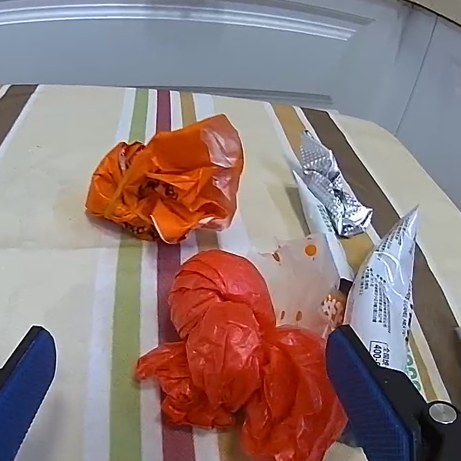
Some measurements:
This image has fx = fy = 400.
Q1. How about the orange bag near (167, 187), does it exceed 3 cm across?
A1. Yep

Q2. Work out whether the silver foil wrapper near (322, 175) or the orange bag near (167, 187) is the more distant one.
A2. silver foil wrapper

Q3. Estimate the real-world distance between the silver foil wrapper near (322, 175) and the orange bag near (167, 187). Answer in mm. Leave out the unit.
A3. 118

